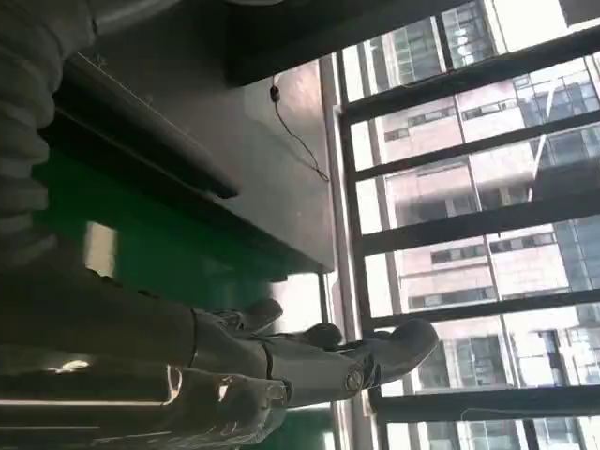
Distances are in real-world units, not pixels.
How much distance lies between point (577, 322) and point (385, 267), point to point?
Approx. 1.31m.

i need the depth for point (544, 217)
Approx. 2.57m.

the depth at point (445, 93)?
Approx. 3.13m.

Pick the farther one: point (385, 267) or point (103, 83).
Point (385, 267).

How much distance separates the camera from point (574, 51)?
Approx. 2.76m.

